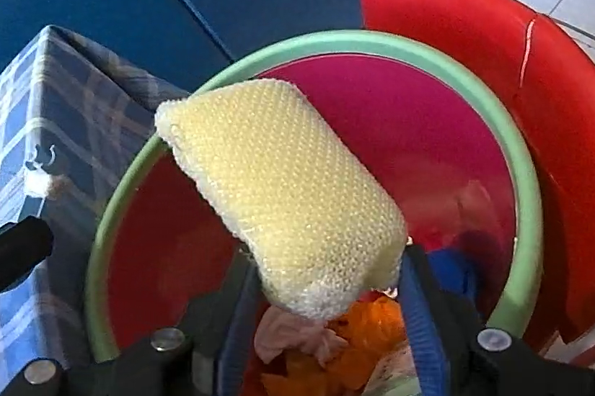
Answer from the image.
From the camera, how far is the bin at [525, 165]? Roughly is fine. -> 18 centimeters
Find the yellow sponge. Give the pixel, then the depth in cm. -> [283, 201], 12 centimeters
